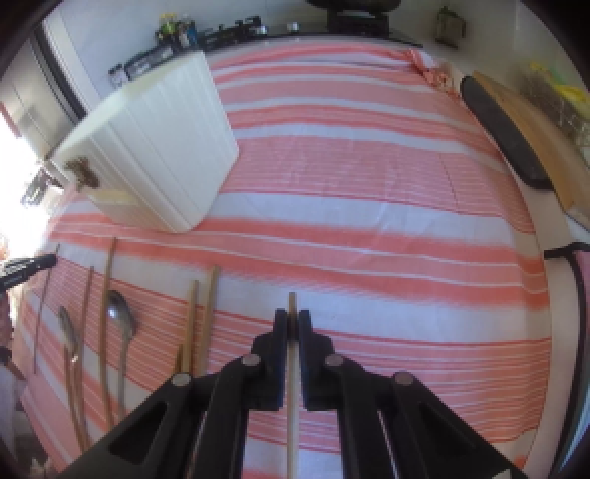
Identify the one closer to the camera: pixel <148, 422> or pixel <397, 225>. pixel <148, 422>
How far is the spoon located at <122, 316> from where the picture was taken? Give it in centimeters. 14.4 cm
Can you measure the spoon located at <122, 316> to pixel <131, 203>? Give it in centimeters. 9.4 cm
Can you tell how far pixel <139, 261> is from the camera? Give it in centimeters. 18.2 cm
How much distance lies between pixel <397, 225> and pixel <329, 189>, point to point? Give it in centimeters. 6.3 cm
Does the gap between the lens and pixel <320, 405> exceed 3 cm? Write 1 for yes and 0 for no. 1
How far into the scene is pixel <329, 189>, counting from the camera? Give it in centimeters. 18.3 cm
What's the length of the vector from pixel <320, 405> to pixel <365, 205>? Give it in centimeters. 15.0 cm
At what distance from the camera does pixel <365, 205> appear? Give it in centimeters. 17.2 cm
